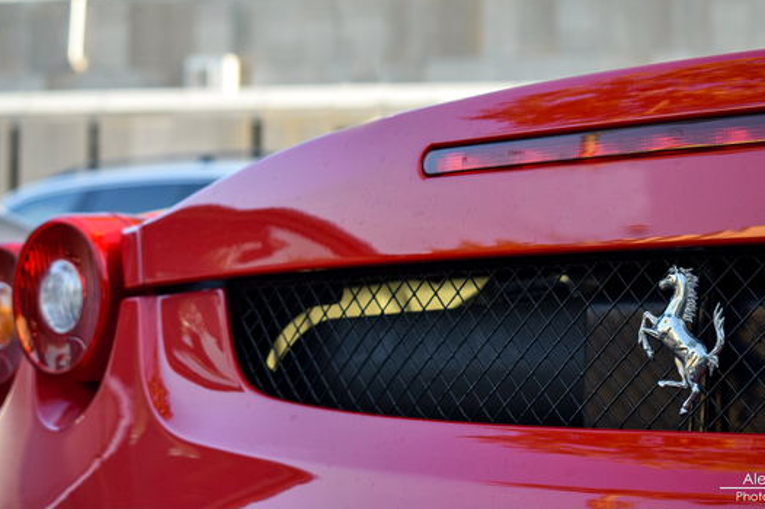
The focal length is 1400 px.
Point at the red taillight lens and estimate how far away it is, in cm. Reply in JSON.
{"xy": [70, 294], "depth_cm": 134.4}
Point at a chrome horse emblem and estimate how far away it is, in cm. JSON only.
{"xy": [682, 336], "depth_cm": 108.3}
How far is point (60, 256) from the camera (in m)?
1.353
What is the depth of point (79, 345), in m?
1.333
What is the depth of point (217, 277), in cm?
129.6
